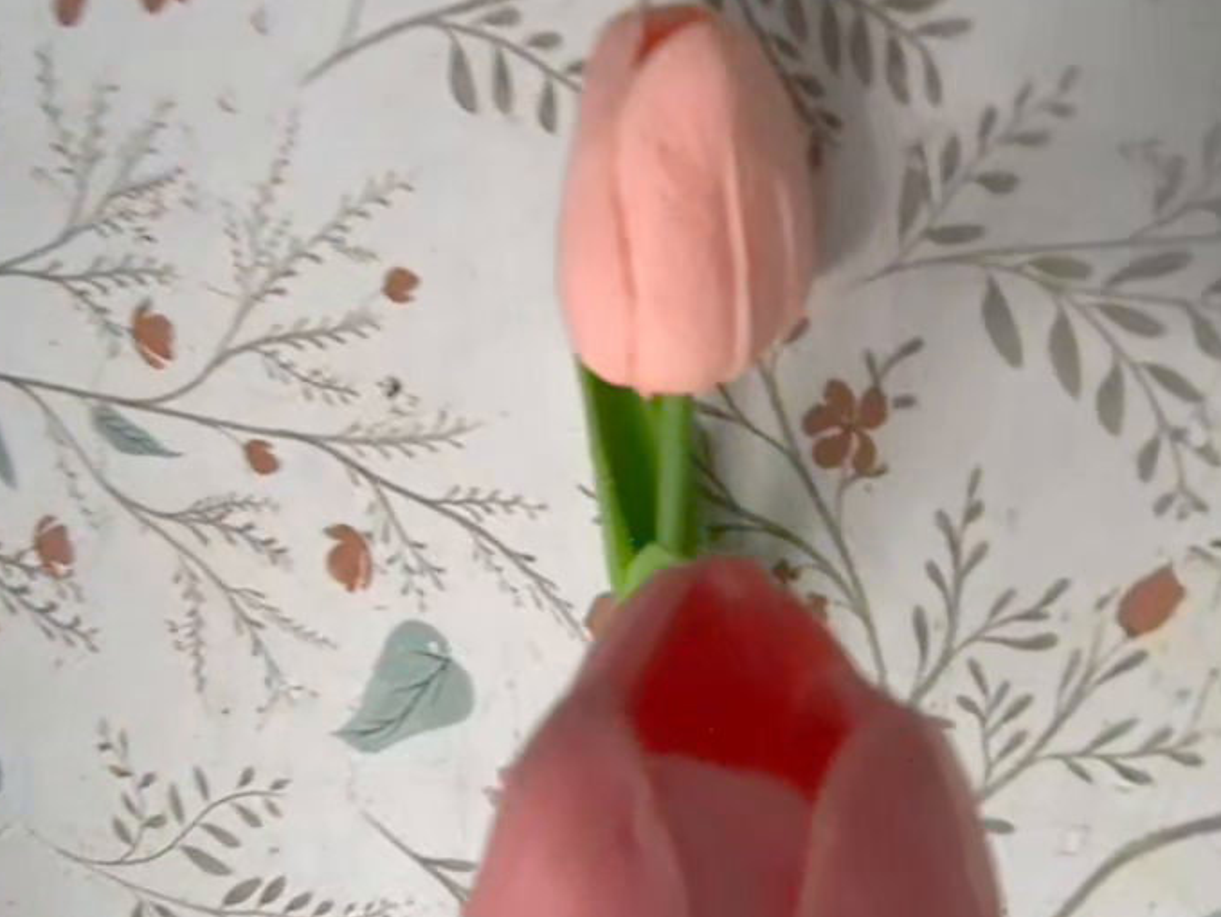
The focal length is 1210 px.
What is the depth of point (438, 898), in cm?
22.7
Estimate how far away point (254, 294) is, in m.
0.214
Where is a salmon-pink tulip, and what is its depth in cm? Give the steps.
Position in the image: (681, 240)
Edges: (564, 200), (809, 200)
Size in pixels = 809 - 564 = 245 px
True size ≈ 2.9 cm
Distance from the camera = focal length · true size / size in pixels = 1210 · 2.9 / 245 = 14.3 cm
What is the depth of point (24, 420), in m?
0.245
